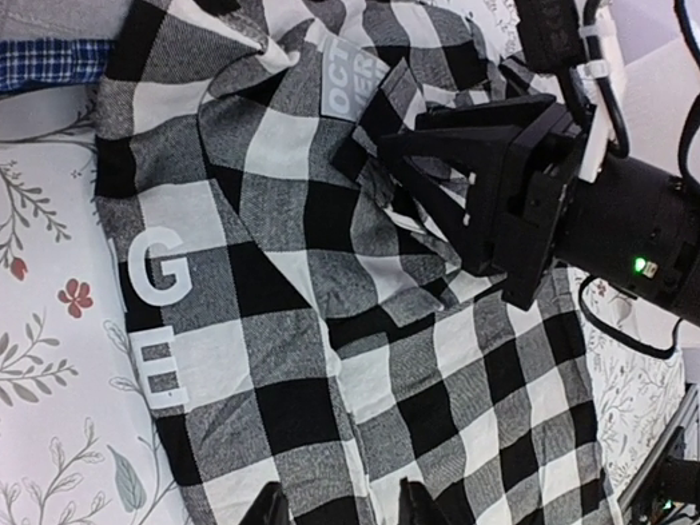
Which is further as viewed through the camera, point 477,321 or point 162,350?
point 477,321

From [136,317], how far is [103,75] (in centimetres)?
10.4

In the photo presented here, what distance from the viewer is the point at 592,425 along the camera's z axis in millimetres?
337

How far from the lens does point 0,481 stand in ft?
0.487

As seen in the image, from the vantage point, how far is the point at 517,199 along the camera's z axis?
175 mm

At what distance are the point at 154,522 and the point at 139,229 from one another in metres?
0.143

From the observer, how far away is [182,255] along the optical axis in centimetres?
19.9

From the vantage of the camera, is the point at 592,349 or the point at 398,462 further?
the point at 592,349

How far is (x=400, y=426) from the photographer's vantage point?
261 millimetres

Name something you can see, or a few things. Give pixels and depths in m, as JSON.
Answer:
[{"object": "blue shirt", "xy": [0, 68], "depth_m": 0.121}]

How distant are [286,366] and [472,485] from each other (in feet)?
0.578

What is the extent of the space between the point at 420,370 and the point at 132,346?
17.1 cm

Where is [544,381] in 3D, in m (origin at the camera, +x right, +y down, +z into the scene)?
(0.155, 0.094, 0.333)

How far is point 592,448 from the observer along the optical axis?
1.104 feet

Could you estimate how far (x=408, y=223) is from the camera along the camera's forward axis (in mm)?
263

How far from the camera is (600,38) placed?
13.4 cm

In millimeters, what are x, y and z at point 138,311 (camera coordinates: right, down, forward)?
(-93, 22, 186)

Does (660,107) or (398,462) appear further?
(660,107)
